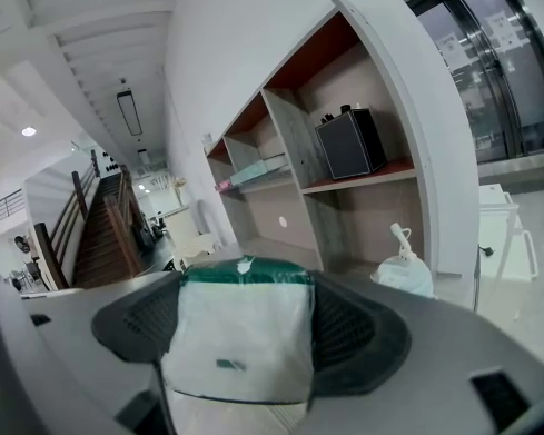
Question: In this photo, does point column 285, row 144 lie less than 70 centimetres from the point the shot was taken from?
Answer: Yes

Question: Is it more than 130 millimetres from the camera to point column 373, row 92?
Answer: Yes

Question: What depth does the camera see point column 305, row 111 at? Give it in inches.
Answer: Seen from the camera, point column 305, row 111 lies at a depth of 16.4 inches.

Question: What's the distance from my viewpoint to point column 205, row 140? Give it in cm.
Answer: Point column 205, row 140 sits 77.0 centimetres from the camera.

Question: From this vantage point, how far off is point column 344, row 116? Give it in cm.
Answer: Seen from the camera, point column 344, row 116 lies at a depth of 25.7 centimetres.

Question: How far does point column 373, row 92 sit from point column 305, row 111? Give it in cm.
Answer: The distance separating point column 305, row 111 and point column 373, row 92 is roughly 18.9 centimetres.

